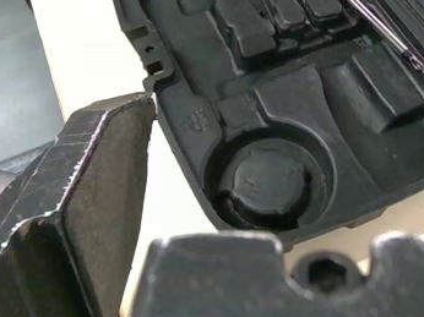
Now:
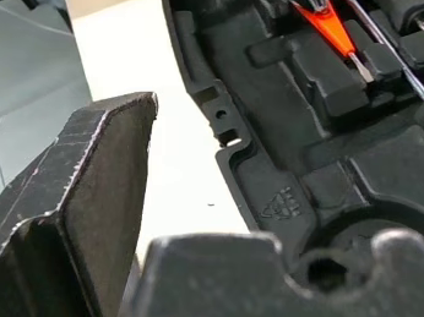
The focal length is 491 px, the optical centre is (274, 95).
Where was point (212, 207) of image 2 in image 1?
hidden
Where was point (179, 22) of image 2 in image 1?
out of view
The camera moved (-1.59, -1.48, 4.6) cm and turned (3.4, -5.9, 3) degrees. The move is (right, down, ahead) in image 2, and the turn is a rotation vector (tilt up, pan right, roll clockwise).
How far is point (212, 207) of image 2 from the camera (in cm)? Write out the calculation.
Match in image 1: hidden, so can't triangulate
Estimated depth ≈ 21.8 cm
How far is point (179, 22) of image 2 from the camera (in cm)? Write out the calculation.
Match in image 1: out of view, so can't triangulate
Estimated depth ≈ 26.2 cm
